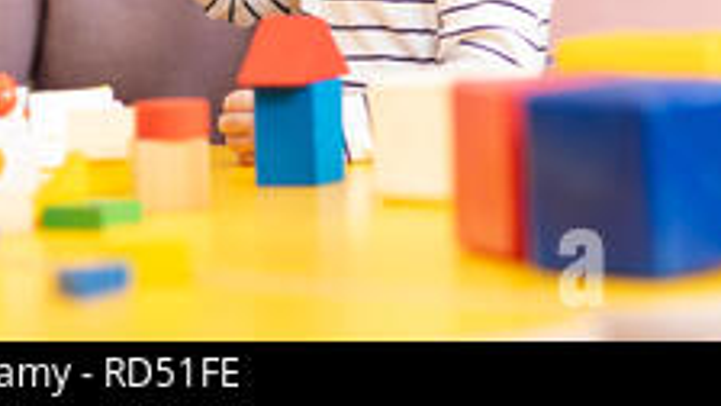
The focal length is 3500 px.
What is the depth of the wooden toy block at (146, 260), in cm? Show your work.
Opposite edges: (105, 251), (193, 251)
True size ≈ 3.7 cm
Size in the image = 193 − 105 = 88 px
Depth = focal length × true size / size in the image = 3500 × 3.7 / 88 = 147.2 cm
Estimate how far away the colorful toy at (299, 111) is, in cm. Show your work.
Opposite edges: (292, 14), (291, 186)
True size ≈ 8.4 cm
Size in the image = √((292 − 291)² + (186 − 14)²) = 172 px
Depth = focal length × true size / size in the image = 3500 × 8.4 / 172 = 170.9 cm
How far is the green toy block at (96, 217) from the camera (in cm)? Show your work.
Opposite edges: (37, 217), (142, 214)
True size ≈ 4.7 cm
Size in the image = √((142 − 37)² + (217 − 214)²) = 105 px
Depth = focal length × true size / size in the image = 3500 × 4.7 / 105 = 156.7 cm
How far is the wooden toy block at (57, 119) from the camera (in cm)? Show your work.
Opposite edges: (25, 104), (115, 104)
True size ≈ 4.5 cm
Size in the image = 115 − 25 = 90 px
Depth = focal length × true size / size in the image = 3500 × 4.5 / 90 = 175.0 cm
